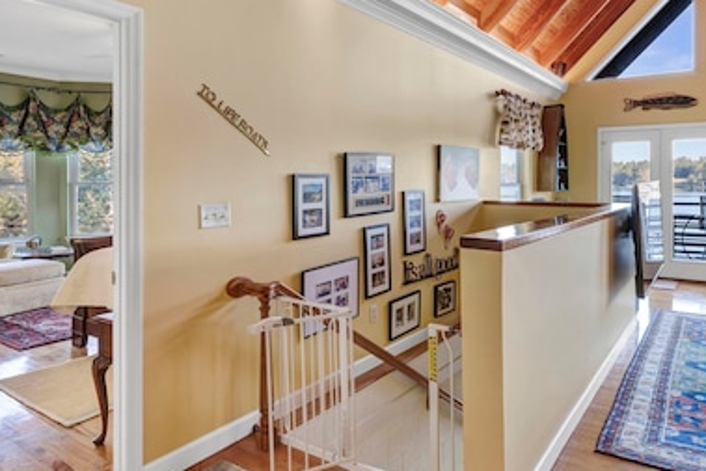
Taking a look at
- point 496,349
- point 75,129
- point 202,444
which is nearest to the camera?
point 496,349

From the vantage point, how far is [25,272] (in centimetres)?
570

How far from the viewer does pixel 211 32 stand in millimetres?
2532

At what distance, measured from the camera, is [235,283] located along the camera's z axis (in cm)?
272

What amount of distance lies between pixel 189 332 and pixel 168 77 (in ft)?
3.95

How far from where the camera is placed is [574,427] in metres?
2.69

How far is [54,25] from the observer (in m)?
4.33

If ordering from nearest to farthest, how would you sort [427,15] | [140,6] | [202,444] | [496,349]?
[496,349]
[140,6]
[202,444]
[427,15]

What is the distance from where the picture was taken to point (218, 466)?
2.62m

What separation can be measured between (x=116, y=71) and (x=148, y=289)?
96 centimetres

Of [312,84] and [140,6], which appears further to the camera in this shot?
[312,84]

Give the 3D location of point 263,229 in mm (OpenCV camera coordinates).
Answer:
(-471, -49, 2905)

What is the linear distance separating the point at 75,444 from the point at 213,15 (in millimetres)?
2322

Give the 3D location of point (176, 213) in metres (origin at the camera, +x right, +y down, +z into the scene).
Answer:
(-0.80, -0.12, 2.49)

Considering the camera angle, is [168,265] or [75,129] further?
[75,129]

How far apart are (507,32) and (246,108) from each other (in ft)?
12.7

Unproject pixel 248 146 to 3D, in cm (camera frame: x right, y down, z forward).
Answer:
(-54, -50, 277)

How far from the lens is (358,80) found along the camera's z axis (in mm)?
3437

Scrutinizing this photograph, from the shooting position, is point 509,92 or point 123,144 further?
point 509,92

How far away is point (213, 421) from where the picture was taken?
275cm

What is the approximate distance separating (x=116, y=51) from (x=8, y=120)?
5.34 m

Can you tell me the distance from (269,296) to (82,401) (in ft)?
5.34

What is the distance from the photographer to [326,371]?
10.9 ft
